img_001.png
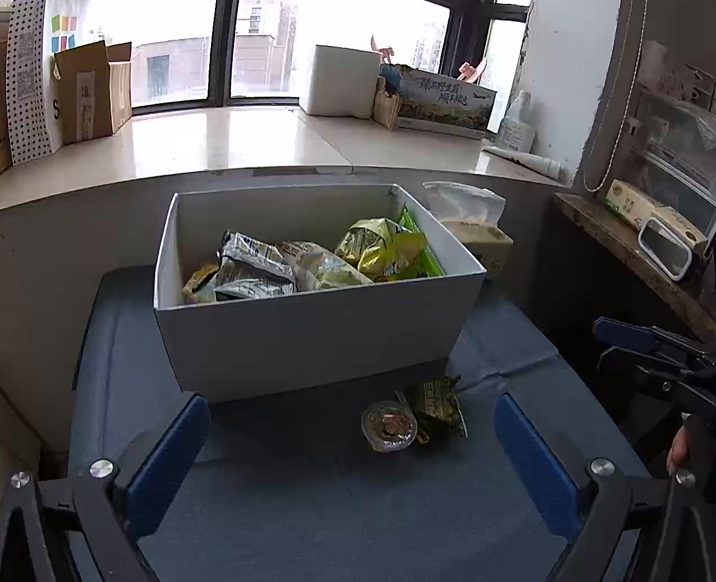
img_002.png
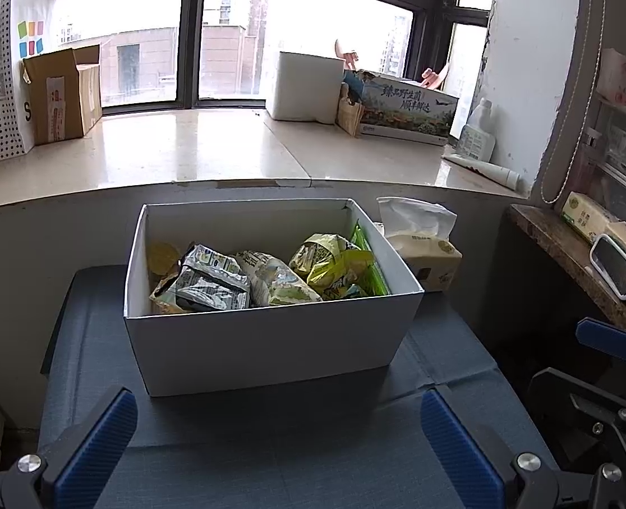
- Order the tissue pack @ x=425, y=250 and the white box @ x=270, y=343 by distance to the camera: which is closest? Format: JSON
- {"value": "white box"}
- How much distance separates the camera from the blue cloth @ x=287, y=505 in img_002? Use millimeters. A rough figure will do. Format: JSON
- {"value_mm": 247}
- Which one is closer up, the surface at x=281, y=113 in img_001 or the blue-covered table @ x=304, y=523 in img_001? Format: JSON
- {"value": "blue-covered table @ x=304, y=523 in img_001"}
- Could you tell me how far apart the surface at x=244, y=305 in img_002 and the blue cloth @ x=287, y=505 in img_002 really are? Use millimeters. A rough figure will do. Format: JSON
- {"value_mm": 211}
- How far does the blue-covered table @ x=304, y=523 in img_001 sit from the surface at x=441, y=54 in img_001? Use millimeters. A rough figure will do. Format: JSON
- {"value_mm": 1236}
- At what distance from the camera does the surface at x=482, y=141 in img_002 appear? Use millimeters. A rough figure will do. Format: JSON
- {"value_mm": 768}
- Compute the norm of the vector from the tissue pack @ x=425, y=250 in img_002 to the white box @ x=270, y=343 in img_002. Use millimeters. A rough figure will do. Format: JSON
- {"value_mm": 292}
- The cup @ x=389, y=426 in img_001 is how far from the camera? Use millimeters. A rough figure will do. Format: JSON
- {"value_mm": 271}
